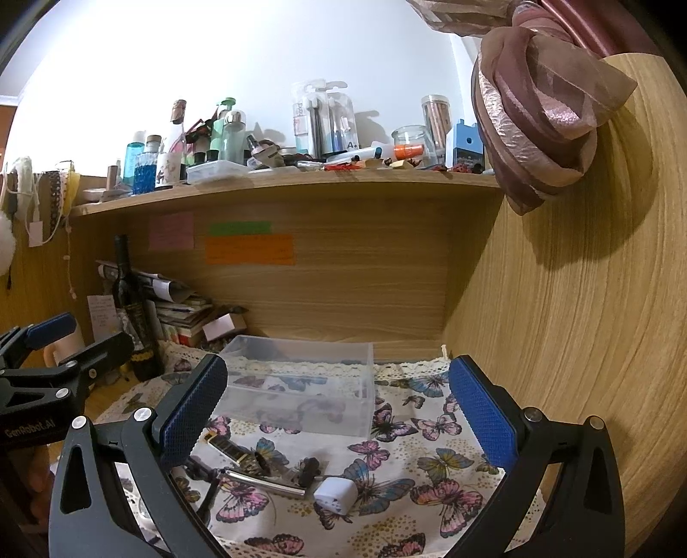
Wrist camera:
- Say which is more distant from the camera: the spot at (466, 247) or the spot at (113, 339). Use a full sentence.
- Of the spot at (466, 247) and the spot at (113, 339), the one farther from the camera is the spot at (466, 247).
- What's the distance from my viewpoint to the spot at (161, 216)? Use a full sentence.
- The spot at (161, 216) appears at a camera distance of 52.2 centimeters.
- How far into the scene is the spot at (302, 125), counting from the camera? Use a full sentence.
- The camera sees the spot at (302, 125) at a depth of 43.1 centimeters.
